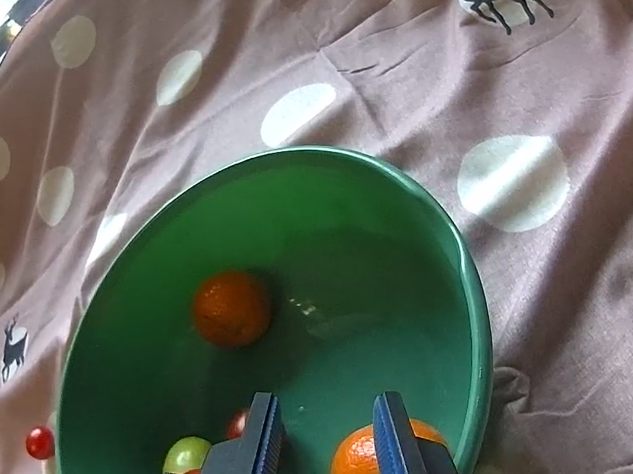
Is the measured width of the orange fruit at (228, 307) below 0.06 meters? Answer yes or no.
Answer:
yes
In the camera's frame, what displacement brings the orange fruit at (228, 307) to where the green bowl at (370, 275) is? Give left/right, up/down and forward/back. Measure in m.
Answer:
right: 0.073 meters, up: 0.017 meters and back: 0.003 meters
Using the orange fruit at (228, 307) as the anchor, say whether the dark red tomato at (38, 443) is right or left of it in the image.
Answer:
left
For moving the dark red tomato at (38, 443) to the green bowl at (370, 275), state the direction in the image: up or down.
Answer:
up
